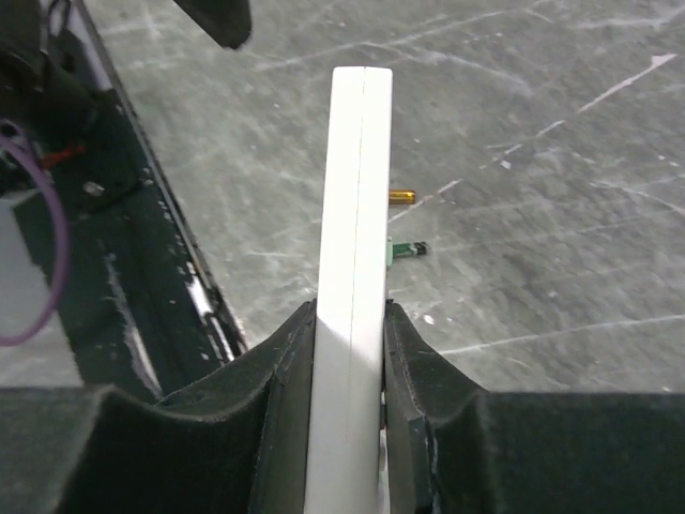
Estimate the distance from the camera to the spot at (434, 382). Give it in mm.
Answer:
About 82 millimetres from the camera.
I'd like the distance from the camera to the spot at (628, 244). Give it in mm.
Answer:
The spot at (628, 244) sits about 340 millimetres away.
Could you estimate how much farther the spot at (300, 267) is from the camera than the spot at (450, 387)? Give it in mm.
Answer:
Depth difference is 298 millimetres.
From this vantage point, how far off is the spot at (130, 372)? Give it in mm.
Answer:
373 millimetres, roughly.
What is the depth value of the spot at (259, 290)? Give it in mm.
Answer:
379 millimetres, roughly.
Can you estimate how far the spot at (130, 372) is from the spot at (450, 387)? Give it in mm.
Answer:
Approximately 354 millimetres.
Tell me the distance from the viewpoint to the spot at (676, 233). Give it in mm.
Answer:
Looks like 335 millimetres.
